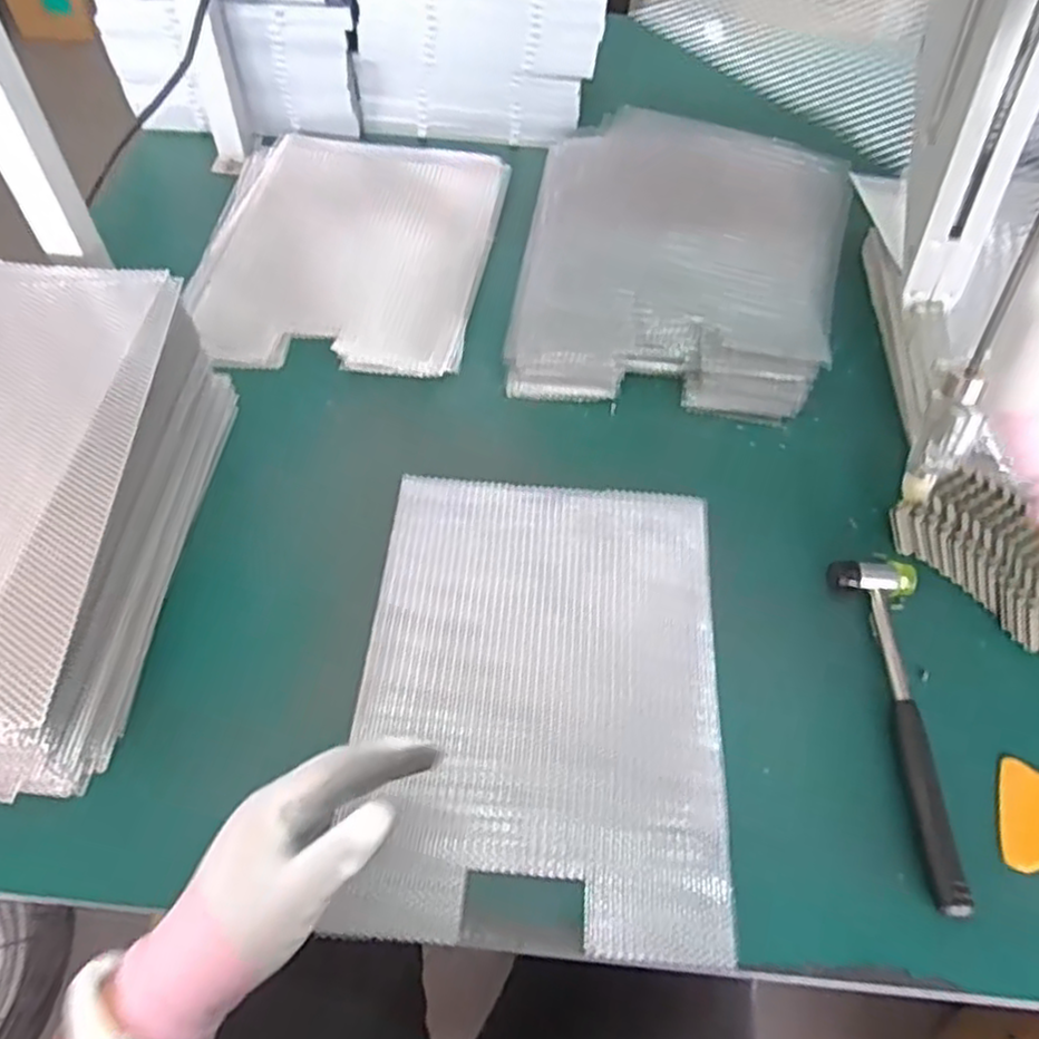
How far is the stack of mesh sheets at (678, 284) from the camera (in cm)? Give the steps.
Endpoints: (521, 264), (839, 264)
Physical size ≈ 31.5 cm
Size in the image = 839 − 521 = 318 px
Focal length ≈ 760 px
Distance = focal length × physical size / size in the image = 760 × 31.5 / 318 = 75.3 cm
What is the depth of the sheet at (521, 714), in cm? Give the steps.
Endpoints: (512, 484), (512, 947)
Physical size ≈ 32.5 cm
Size in the image = 947 − 484 = 463 px
Distance = focal length × physical size / size in the image = 760 × 32.5 / 463 = 53.3 cm
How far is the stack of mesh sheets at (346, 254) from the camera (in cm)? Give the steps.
Endpoints: (203, 254), (490, 254)
Physical size ≈ 29.5 cm
Size in the image = 490 − 203 = 287 px
Distance = focal length × physical size / size in the image = 760 × 29.5 / 287 = 78.1 cm
